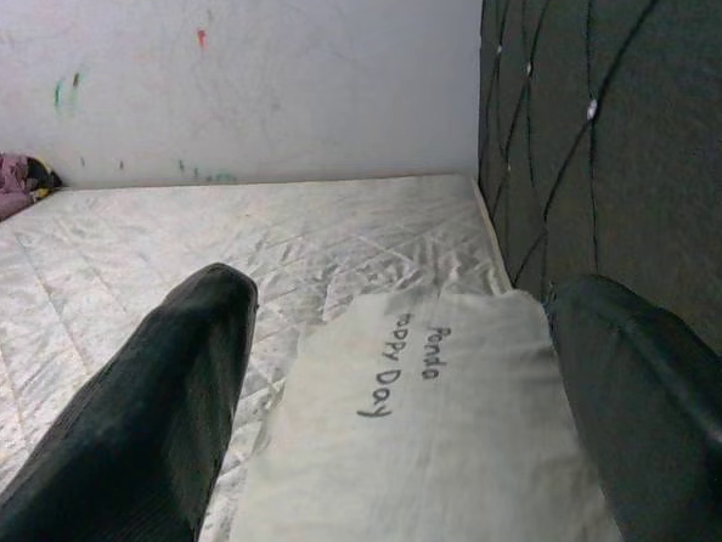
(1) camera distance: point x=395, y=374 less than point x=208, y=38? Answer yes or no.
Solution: Yes.
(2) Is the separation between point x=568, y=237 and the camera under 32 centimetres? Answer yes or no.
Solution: No.
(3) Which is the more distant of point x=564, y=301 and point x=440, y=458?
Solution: Point x=440, y=458.
